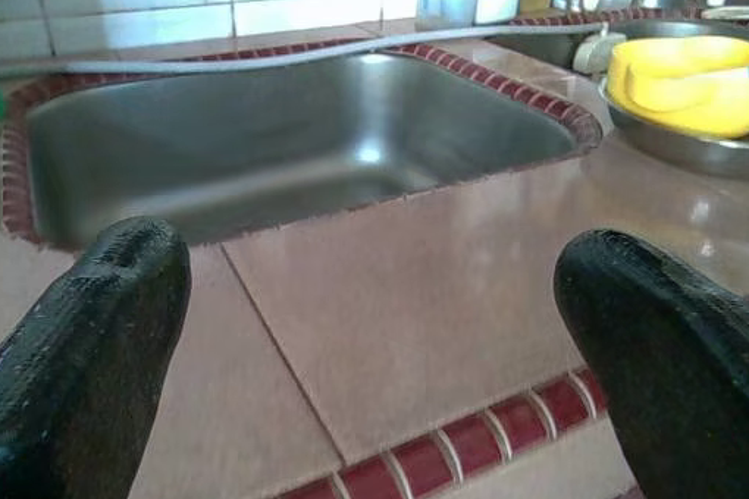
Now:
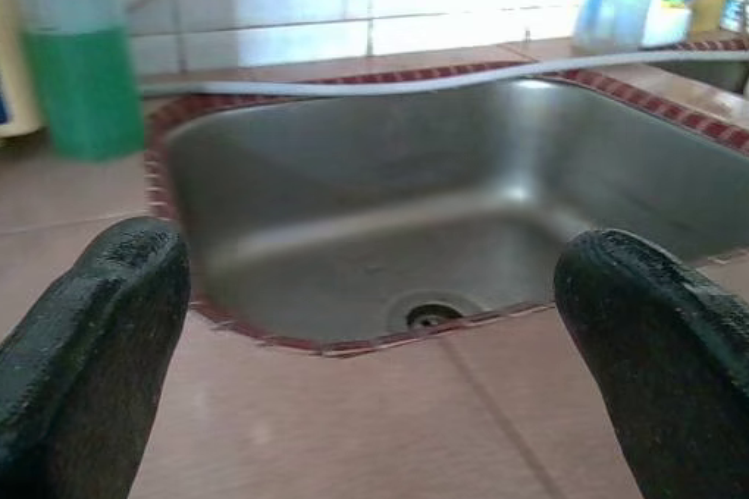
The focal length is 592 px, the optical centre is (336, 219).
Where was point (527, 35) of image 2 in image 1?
[382, 16]
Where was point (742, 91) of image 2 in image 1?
[571, 61]
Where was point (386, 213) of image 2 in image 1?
[255, 179]
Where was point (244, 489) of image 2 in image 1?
hidden
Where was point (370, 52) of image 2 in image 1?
[235, 32]
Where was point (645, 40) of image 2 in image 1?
[478, 17]
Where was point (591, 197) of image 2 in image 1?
[432, 155]
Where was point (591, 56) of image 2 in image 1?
[428, 31]
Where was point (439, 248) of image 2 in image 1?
[303, 208]
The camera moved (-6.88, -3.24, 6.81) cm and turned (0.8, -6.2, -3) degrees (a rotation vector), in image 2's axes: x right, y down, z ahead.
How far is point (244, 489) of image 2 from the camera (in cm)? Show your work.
Same point in image 1: hidden, so can't triangulate
Estimated depth ≈ 18.1 cm
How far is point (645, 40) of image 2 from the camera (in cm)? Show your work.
Same point in image 1: (478, 17)
Lens distortion: small
Corrected for the turn = (478, 17) rotated by (-0.8, 6.2, 3) degrees = (558, 29)
Disparity in x = 558 - 645 = -87 px
Pixels from centre = 558 - 336 = 222 px
Depth = (focal length × move right - pixels from centre × move ahead) / disparity = (592 × (-6.88) - 222 × 6.81) / (-87) = (-4072.96 - 1511.82) / (-87) = -5584.78 / (-87) = 64.2 cm
